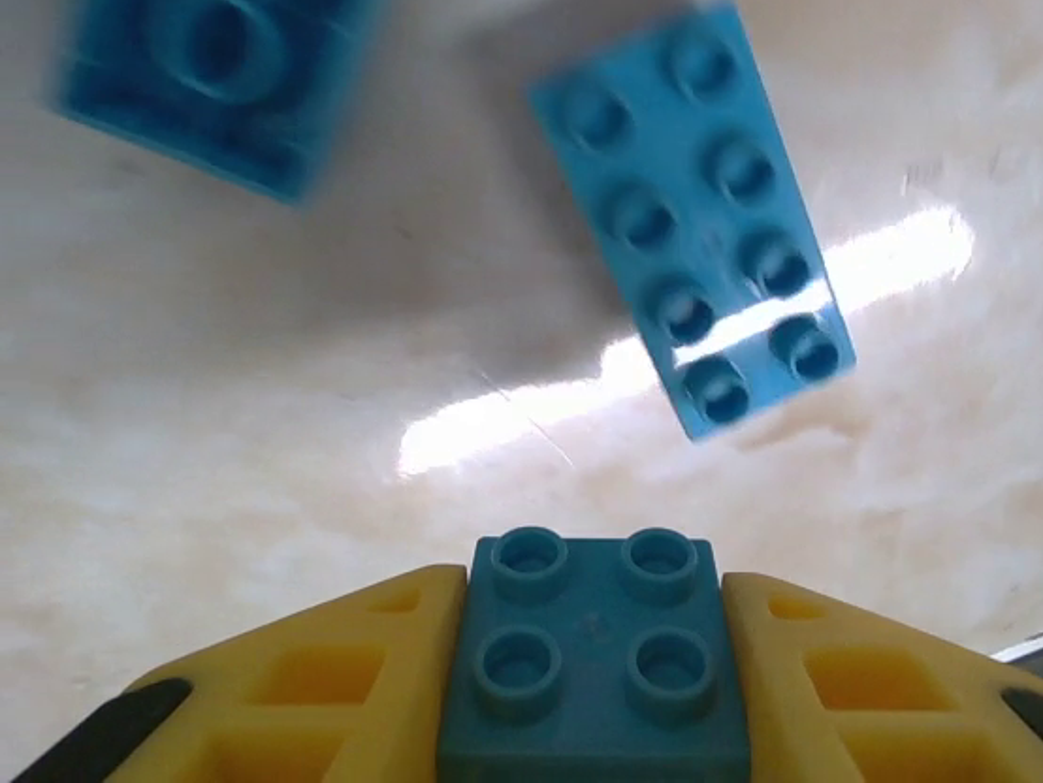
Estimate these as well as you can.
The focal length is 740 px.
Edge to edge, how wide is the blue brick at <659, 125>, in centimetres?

3.1 cm

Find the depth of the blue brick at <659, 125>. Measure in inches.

4.2 in

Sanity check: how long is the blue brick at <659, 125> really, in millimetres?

61 mm

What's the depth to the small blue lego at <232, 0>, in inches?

3.6 in

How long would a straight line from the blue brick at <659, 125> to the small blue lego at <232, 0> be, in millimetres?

57 mm

